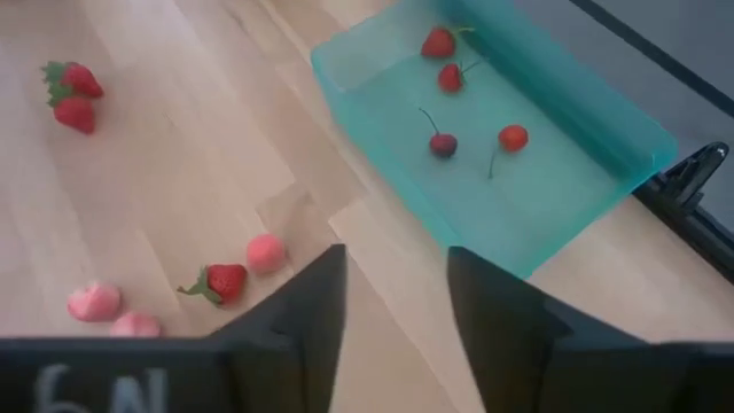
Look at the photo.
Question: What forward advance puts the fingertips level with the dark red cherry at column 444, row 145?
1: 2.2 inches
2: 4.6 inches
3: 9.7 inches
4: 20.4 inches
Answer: 3

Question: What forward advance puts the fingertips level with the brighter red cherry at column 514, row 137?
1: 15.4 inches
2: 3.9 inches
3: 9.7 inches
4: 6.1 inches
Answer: 3

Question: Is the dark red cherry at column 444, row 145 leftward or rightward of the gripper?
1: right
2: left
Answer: 1

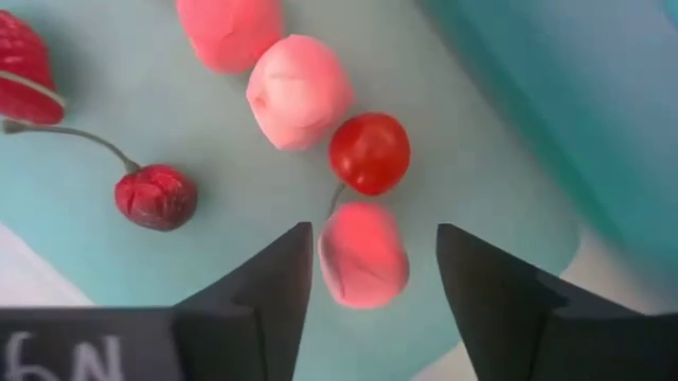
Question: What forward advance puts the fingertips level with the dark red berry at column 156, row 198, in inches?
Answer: 0.3 inches

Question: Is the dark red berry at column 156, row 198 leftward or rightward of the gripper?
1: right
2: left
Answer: 2

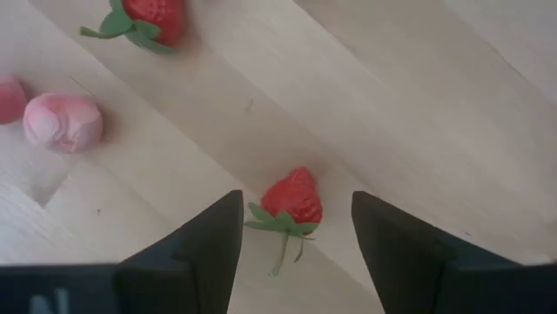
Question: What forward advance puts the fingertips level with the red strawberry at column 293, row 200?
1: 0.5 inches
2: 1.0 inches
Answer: 2

